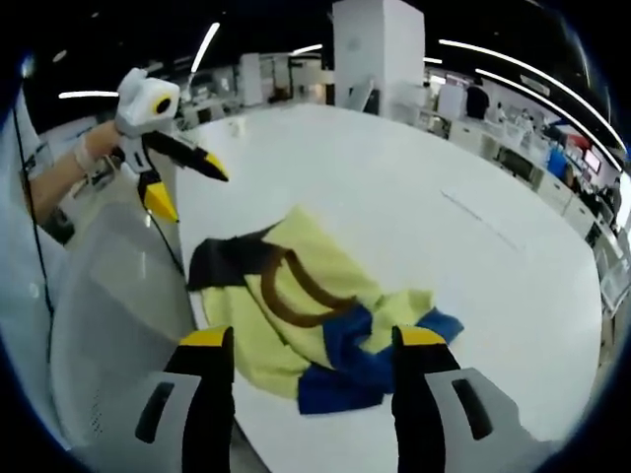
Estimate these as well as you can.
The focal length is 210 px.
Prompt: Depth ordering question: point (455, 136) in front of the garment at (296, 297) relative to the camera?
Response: Nope.

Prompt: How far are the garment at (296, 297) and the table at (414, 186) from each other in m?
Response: 0.401

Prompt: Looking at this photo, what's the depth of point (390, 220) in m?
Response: 0.372

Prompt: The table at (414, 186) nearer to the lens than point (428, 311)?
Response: Nope.

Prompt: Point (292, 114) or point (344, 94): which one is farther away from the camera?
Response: point (344, 94)

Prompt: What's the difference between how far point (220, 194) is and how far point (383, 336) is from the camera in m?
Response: 0.279

